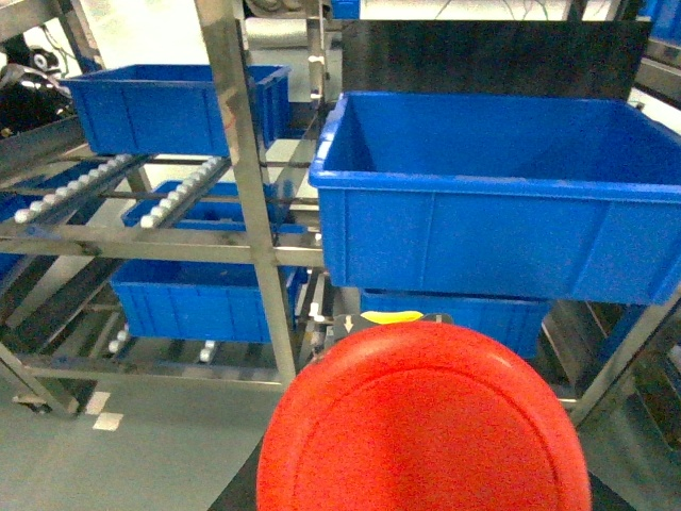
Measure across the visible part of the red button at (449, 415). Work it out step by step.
Physical span: about 5.0 cm
Opposite edges: (272, 415), (567, 415)
Span in the image = 567 - 272 = 295 px
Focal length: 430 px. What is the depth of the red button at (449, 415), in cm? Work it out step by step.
Distance from the camera = focal length * physical span / span in the image = 430 * 5.0 / 295 = 7.3 cm
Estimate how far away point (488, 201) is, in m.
0.475
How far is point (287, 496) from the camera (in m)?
0.072
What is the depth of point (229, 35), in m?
0.488
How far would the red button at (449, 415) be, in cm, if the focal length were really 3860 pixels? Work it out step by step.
Distance from the camera = focal length * physical span / span in the image = 3860 * 5.0 / 295 = 65.4 cm
